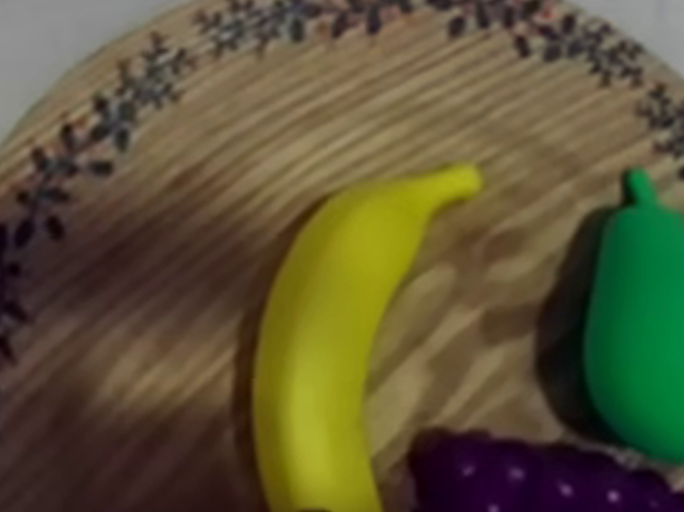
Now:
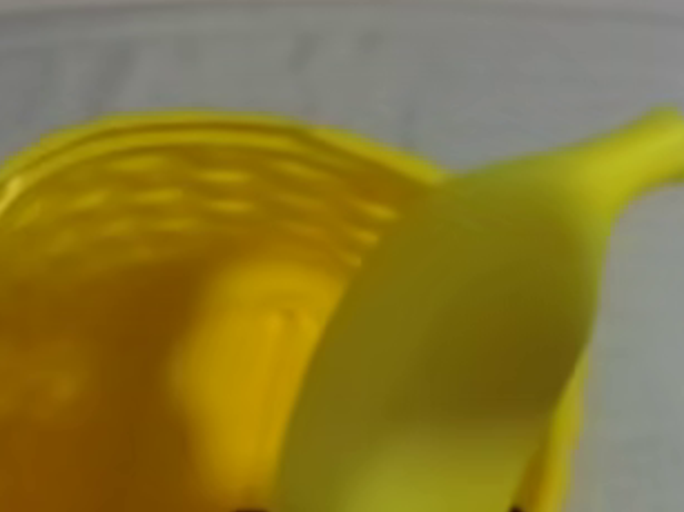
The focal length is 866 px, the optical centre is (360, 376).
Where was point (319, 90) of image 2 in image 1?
out of view
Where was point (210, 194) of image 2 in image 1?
out of view
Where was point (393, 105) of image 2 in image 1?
out of view
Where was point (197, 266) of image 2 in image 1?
out of view
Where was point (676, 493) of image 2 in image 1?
out of view
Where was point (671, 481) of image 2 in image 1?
out of view
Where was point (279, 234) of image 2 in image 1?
out of view
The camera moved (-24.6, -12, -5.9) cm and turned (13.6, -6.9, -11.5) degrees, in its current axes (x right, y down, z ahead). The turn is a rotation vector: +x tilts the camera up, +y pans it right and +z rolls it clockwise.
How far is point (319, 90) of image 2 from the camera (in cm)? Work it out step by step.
Same point in image 1: out of view, so can't triangulate
Depth by eye ≈ 37.2 cm
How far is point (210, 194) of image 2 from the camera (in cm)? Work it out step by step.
Same point in image 1: out of view, so can't triangulate
Depth by eye ≈ 29.1 cm
